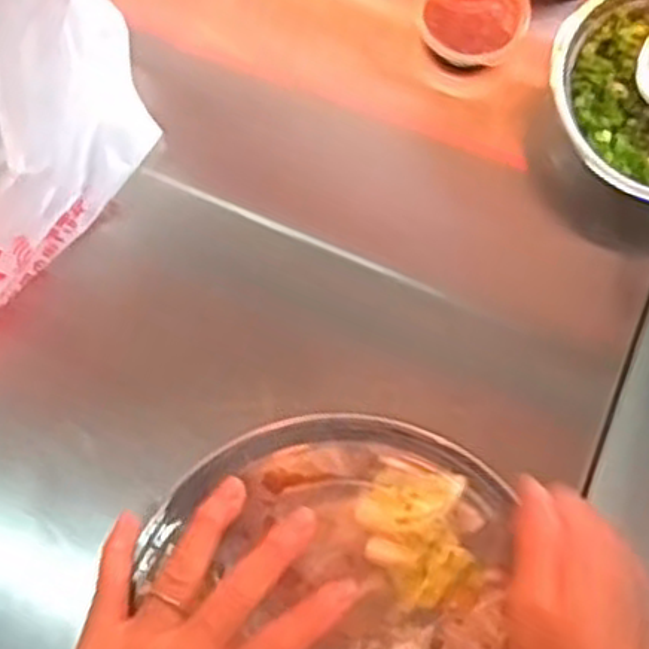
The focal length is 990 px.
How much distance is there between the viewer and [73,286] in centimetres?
54.9

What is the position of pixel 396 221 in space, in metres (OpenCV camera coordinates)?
(0.041, -0.059, 0.550)

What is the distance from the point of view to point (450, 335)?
52.5cm

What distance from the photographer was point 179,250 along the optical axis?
548mm

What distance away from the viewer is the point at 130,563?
46.8 cm

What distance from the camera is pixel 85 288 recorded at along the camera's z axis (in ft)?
1.80

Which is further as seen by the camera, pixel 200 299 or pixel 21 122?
pixel 200 299

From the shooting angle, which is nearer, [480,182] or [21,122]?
[21,122]

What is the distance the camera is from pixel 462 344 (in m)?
0.52

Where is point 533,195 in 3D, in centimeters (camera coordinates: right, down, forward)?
(11.8, -7.3, 54.7)

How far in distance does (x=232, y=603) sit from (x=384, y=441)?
10.2 cm

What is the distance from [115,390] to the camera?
21.09 inches

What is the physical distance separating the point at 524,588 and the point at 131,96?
1.060 ft

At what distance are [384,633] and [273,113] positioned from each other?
10.96 inches

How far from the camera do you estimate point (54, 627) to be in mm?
513

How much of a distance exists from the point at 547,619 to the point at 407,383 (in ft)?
0.45

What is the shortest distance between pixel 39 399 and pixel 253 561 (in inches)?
6.25

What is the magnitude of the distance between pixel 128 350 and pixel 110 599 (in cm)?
13.5

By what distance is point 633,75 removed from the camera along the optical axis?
0.53 meters

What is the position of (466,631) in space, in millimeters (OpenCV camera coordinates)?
(65, 137, 460)
